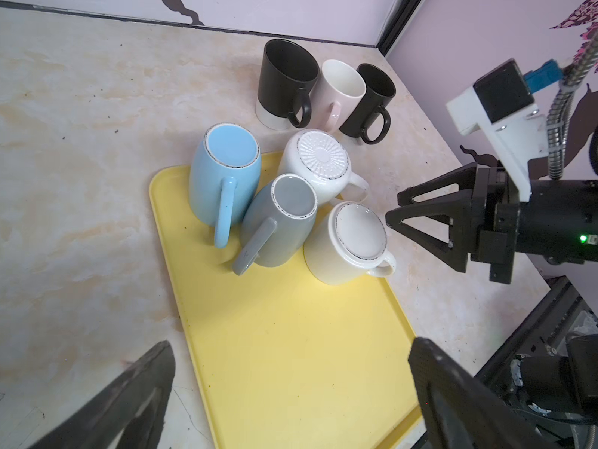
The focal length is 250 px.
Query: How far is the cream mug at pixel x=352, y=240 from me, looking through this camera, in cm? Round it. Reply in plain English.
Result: The cream mug at pixel x=352, y=240 has a depth from the camera of 29 centimeters.
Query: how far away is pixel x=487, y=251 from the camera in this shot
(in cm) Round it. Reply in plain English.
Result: The estimated depth of pixel x=487, y=251 from the camera is 20 centimeters.
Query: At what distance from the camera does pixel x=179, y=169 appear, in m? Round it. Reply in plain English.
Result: Along the camera's viewing axis, pixel x=179, y=169 is 0.33 meters out.
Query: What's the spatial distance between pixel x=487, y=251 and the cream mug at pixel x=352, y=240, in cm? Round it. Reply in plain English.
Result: The distance of pixel x=487, y=251 from the cream mug at pixel x=352, y=240 is about 13 centimeters.
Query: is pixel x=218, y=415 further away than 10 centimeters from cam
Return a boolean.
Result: True
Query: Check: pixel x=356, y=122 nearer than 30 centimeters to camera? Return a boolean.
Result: False
